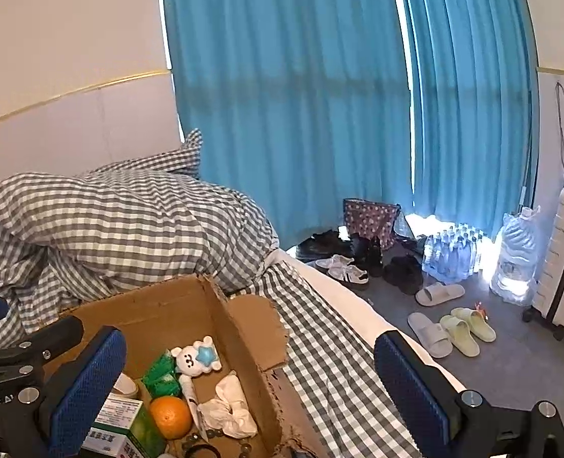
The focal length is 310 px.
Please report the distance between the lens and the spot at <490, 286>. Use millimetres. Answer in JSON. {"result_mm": 1432}
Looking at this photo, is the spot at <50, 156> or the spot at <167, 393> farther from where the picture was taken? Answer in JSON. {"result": "spot at <50, 156>"}
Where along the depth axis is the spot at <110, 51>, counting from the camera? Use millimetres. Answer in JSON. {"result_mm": 1086}
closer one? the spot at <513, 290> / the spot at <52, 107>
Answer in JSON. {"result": "spot at <52, 107>"}
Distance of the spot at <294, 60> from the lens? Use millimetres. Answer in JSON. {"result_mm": 1556}
